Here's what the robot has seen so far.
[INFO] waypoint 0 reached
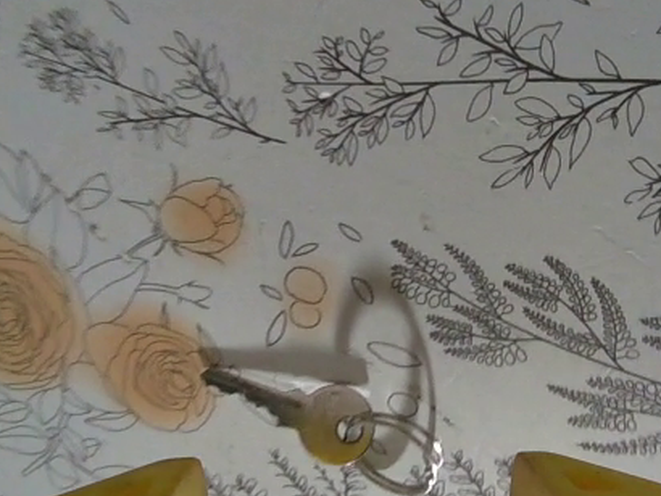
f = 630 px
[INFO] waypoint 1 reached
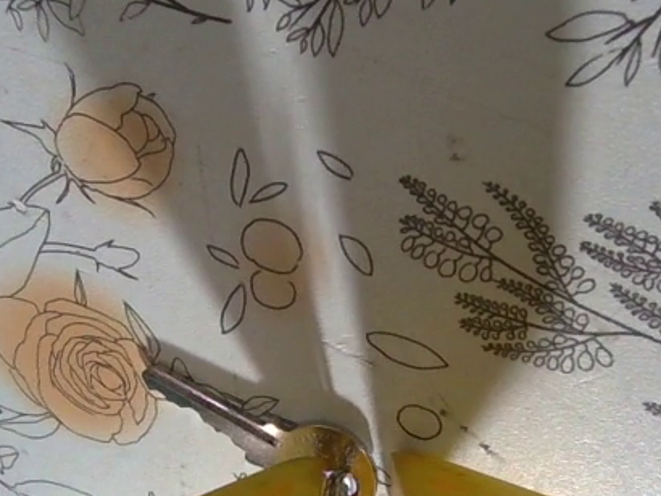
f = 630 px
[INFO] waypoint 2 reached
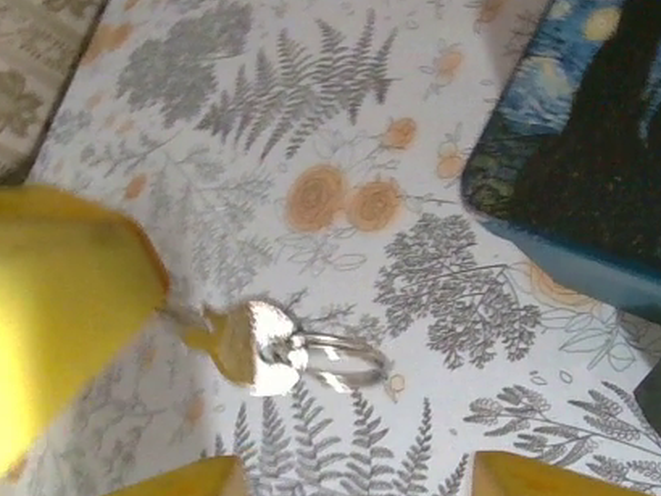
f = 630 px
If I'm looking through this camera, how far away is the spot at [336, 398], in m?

0.286m.

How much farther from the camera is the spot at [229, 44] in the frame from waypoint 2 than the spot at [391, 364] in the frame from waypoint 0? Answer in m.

0.319m.

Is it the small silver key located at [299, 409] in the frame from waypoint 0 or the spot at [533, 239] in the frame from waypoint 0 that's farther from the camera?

The small silver key located at [299, 409] in the frame from waypoint 0.

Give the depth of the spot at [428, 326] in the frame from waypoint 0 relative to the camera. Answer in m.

0.126m.

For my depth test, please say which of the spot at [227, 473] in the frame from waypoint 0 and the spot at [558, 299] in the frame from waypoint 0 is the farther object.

The spot at [227, 473] in the frame from waypoint 0.

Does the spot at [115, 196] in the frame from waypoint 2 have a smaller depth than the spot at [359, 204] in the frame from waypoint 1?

No.

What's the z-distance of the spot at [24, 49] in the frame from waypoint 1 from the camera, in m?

0.087m.

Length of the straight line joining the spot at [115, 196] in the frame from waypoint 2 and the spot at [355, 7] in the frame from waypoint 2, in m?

0.223m.

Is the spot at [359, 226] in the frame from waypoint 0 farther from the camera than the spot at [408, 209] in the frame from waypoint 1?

Yes.

